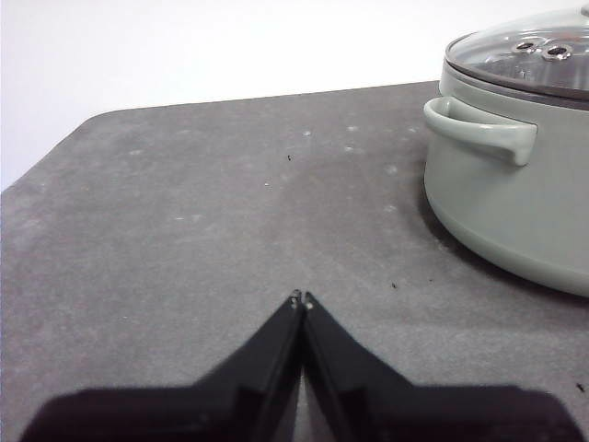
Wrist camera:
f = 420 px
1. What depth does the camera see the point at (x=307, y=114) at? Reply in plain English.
In camera coordinates, the point at (x=307, y=114) has a depth of 641mm.
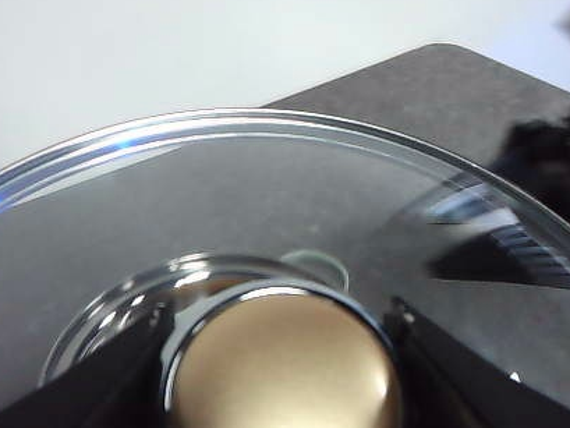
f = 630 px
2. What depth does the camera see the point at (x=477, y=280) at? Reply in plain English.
In camera coordinates, the point at (x=477, y=280) has a depth of 202mm.
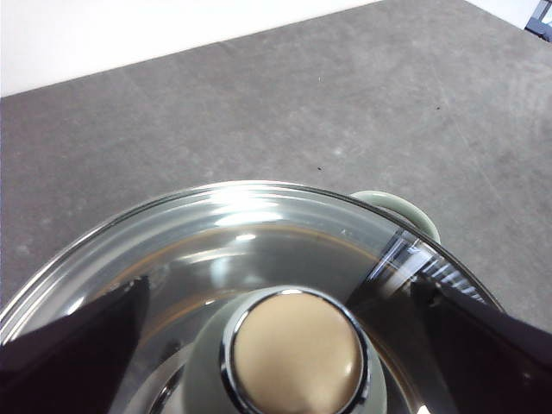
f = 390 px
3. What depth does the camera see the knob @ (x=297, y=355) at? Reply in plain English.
In camera coordinates, the knob @ (x=297, y=355) has a depth of 118mm.
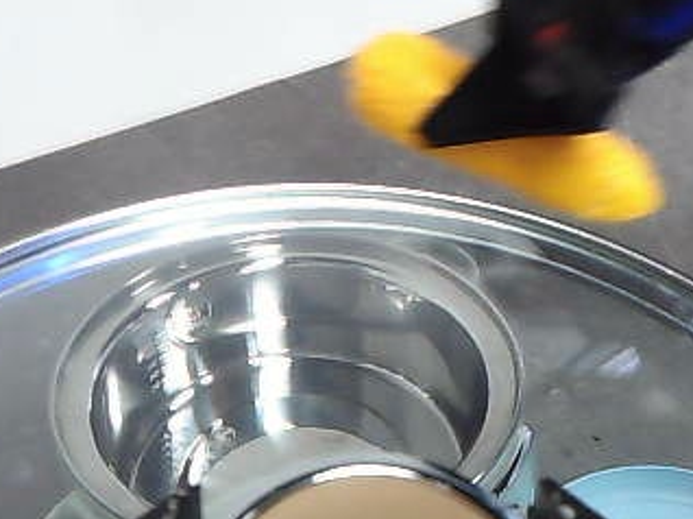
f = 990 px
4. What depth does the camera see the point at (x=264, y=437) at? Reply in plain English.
In camera coordinates, the point at (x=264, y=437) has a depth of 195mm.
